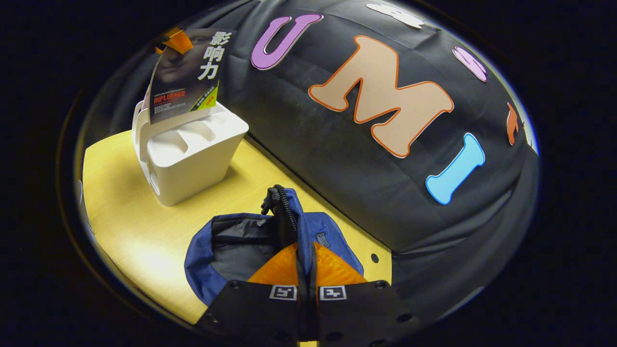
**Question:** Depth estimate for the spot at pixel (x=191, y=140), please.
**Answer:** about 0.237m

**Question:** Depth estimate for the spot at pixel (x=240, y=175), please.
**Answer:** about 0.462m

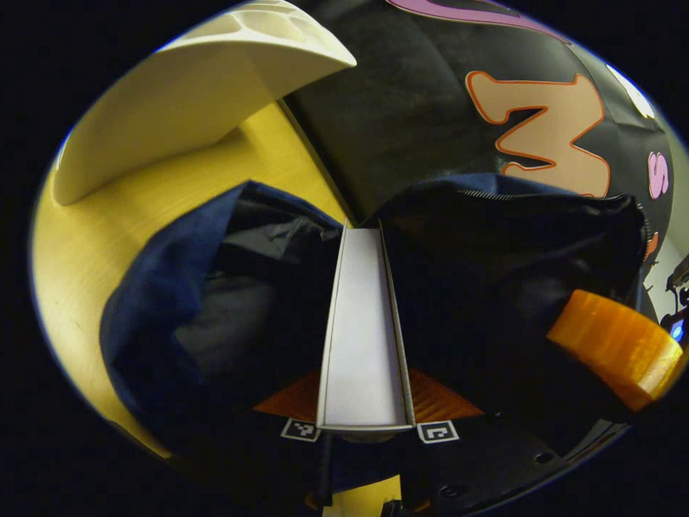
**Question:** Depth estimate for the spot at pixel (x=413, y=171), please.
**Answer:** about 0.361m

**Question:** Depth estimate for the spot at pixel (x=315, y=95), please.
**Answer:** about 0.313m

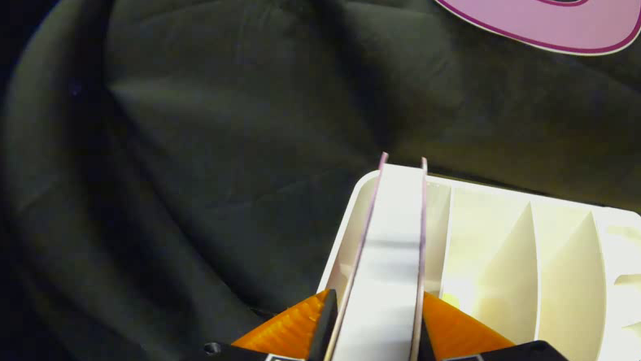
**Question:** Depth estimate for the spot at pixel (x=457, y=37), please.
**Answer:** about 0.239m

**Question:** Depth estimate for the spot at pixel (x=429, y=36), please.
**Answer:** about 0.256m

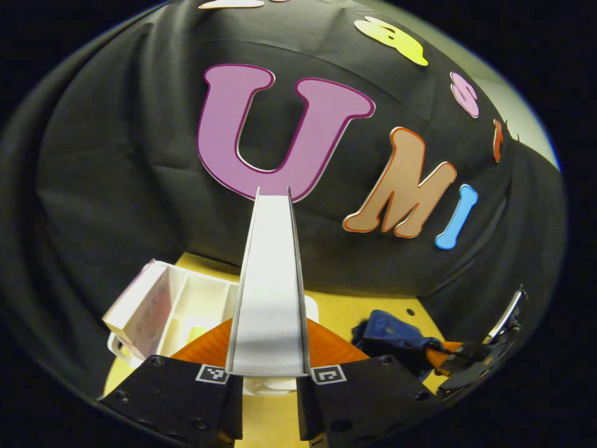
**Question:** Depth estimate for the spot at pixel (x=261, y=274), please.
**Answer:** about 0.116m

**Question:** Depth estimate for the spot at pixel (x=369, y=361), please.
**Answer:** about 0.067m

